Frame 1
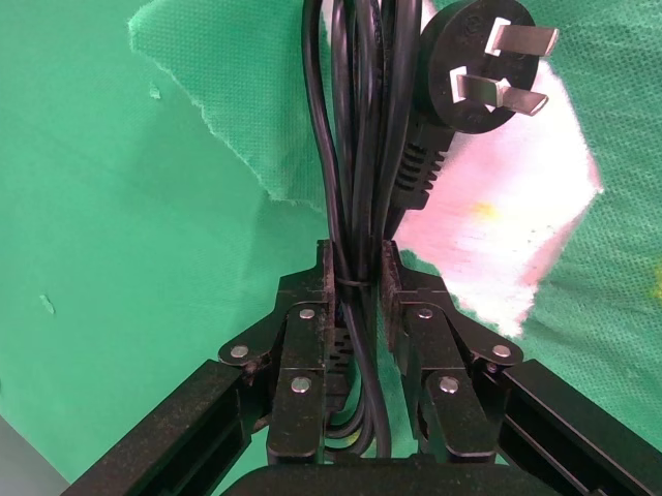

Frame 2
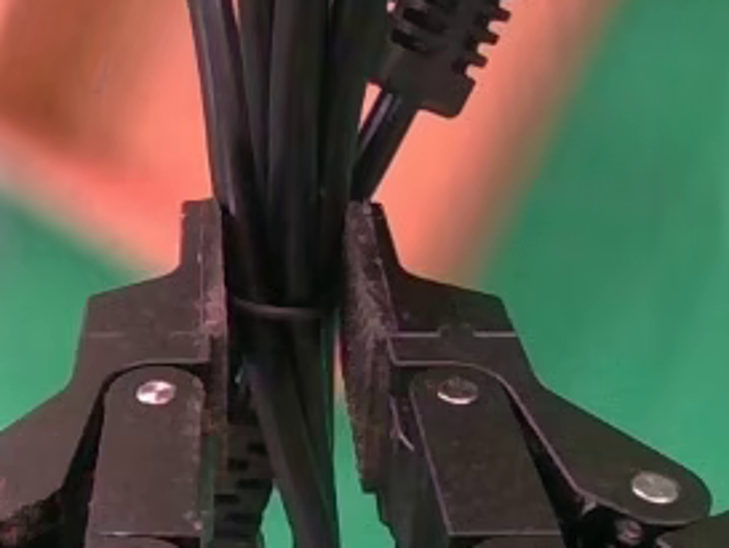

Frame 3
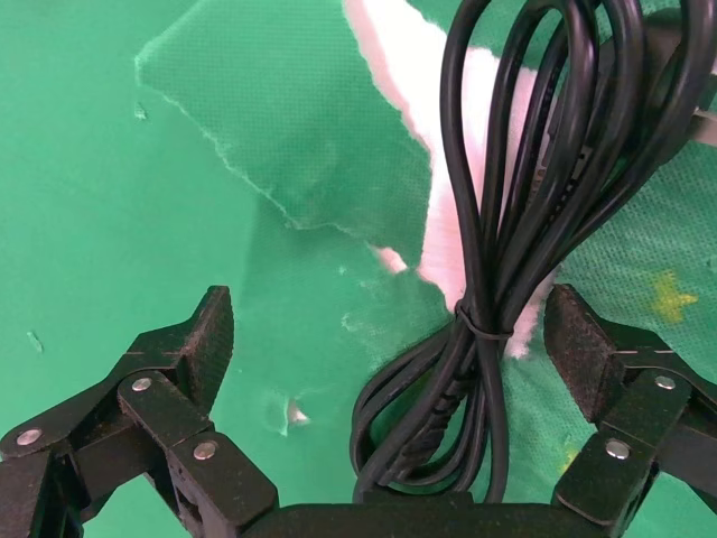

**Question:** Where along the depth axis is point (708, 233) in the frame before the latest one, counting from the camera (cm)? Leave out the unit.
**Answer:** 32.2

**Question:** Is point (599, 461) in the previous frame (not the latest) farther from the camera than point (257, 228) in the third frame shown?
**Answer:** nope

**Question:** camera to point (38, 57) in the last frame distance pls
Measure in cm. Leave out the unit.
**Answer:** 24.0

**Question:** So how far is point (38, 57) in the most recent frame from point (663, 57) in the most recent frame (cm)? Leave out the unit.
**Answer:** 26.8

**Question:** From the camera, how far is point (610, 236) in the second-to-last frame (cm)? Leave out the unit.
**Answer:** 33.2

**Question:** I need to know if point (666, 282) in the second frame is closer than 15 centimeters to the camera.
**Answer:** nope

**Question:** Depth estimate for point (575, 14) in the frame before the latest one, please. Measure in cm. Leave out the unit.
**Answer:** 32.8

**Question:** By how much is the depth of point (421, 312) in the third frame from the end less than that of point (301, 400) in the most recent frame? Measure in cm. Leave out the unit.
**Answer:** 10.6

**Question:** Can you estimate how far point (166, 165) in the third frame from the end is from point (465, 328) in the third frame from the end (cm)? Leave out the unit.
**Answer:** 16.8

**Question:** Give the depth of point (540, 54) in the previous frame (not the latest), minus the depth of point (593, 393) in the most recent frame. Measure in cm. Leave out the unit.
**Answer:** 20.1

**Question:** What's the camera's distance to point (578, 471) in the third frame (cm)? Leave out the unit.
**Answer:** 7.9

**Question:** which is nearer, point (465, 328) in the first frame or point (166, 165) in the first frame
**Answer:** point (465, 328) in the first frame

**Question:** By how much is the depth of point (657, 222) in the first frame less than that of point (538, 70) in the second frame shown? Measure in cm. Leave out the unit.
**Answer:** 19.0

